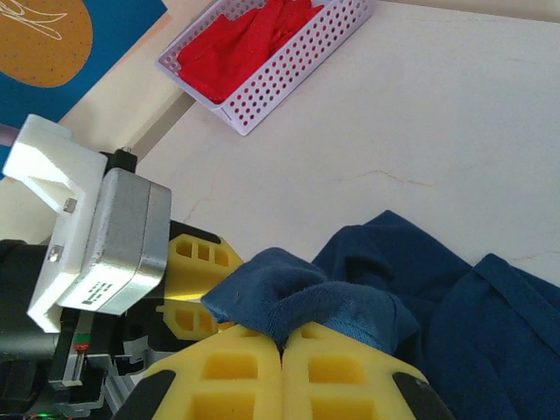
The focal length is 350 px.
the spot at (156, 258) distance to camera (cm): 12
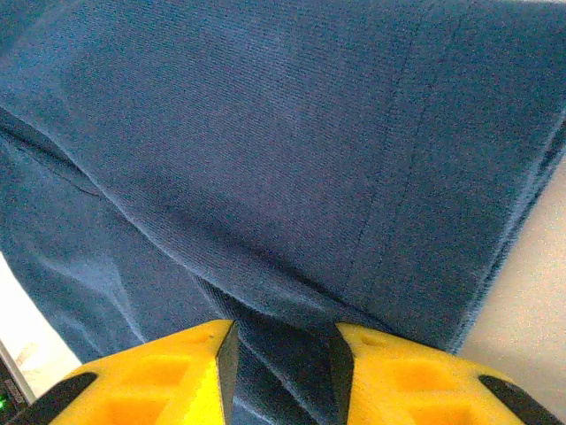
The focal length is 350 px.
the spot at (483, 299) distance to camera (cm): 7
